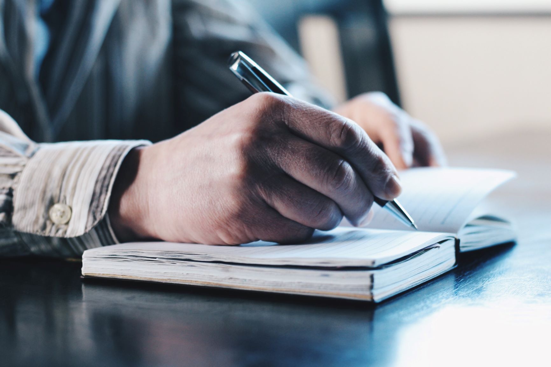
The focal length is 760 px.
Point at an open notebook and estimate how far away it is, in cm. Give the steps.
Pixel: (333, 248)
Endpoints: (85, 274), (505, 221)
Size in the image = √((505 − 85)² + (274 − 221)²) = 423 px
Real size ≈ 20.7 cm
Distance = focal length × real size ÷ size in the image = 760 × 20.7 ÷ 423 = 37.2 cm
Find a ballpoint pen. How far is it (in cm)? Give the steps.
Pixel: (270, 84)
Endpoints: (232, 54), (416, 228)
Size in the image = √((416 − 232)² + (228 − 54)²) = 253 px
Real size ≈ 13.6 cm
Distance = focal length × real size ÷ size in the image = 760 × 13.6 ÷ 253 = 40.9 cm
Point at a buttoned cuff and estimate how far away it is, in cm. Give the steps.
Pixel: (69, 188)
Endpoints: (14, 228), (146, 140)
Size in the image = √((146 − 14)² + (228 − 140)²) = 159 px
Real size ≈ 9.4 cm
Distance = focal length × real size ÷ size in the image = 760 × 9.4 ÷ 159 = 44.9 cm
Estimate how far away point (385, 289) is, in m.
0.336
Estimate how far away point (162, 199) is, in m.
0.418
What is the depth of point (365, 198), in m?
0.394
